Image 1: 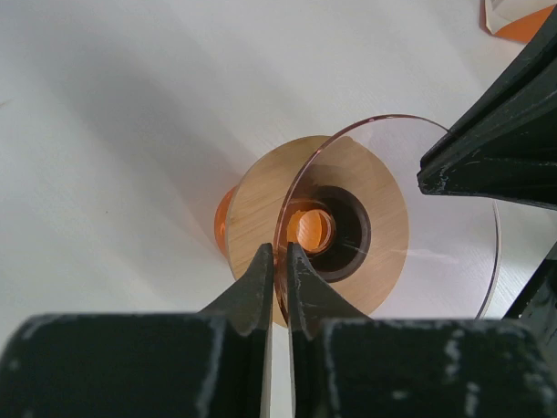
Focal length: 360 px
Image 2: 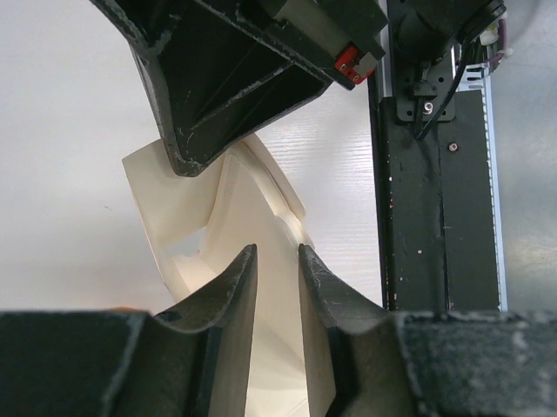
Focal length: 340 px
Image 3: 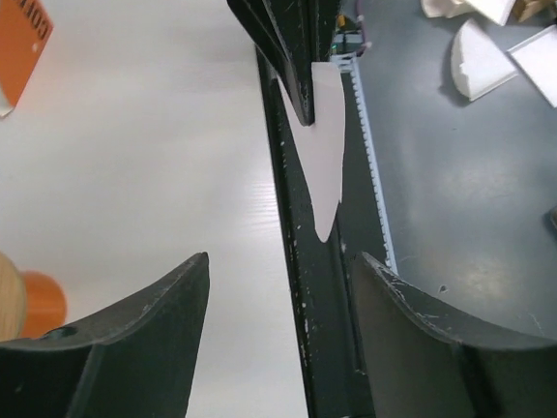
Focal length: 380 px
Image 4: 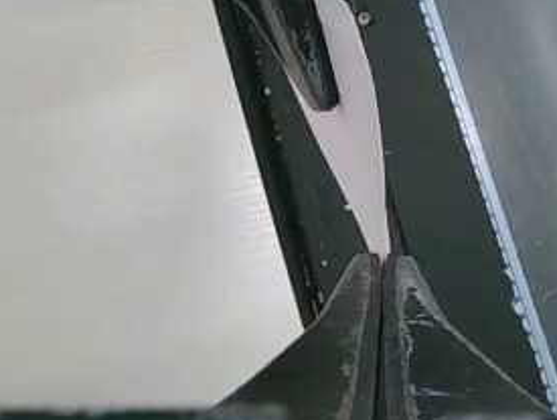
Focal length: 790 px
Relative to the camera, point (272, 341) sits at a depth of 471 millimeters.
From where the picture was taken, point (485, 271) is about 483 millimeters away.
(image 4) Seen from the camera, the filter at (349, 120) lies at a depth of 186 millimeters.
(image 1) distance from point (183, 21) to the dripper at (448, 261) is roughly 300 millimeters
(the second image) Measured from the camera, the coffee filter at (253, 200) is 172 millimeters away.
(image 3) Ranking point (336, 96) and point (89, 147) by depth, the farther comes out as point (89, 147).
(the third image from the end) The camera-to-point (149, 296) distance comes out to 384 millimeters.
